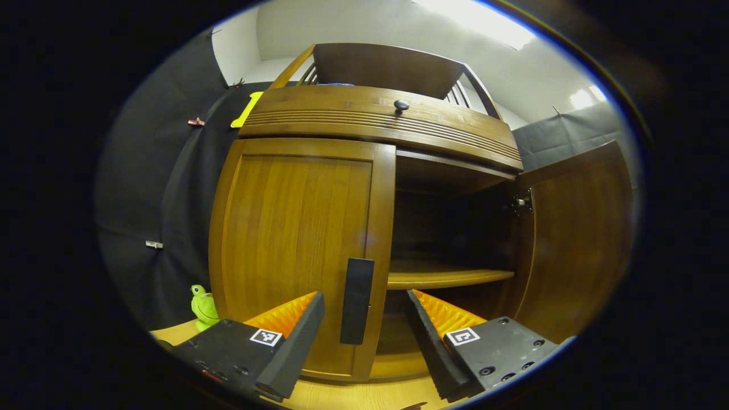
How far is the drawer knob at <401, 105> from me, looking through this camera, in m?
0.259 m
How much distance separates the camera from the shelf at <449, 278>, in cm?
25.2 cm
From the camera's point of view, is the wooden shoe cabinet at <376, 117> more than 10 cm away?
Yes
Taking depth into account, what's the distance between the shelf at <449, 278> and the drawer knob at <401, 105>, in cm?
33.6 cm
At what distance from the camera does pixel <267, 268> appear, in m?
0.216 m
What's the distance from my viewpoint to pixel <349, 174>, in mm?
247 mm
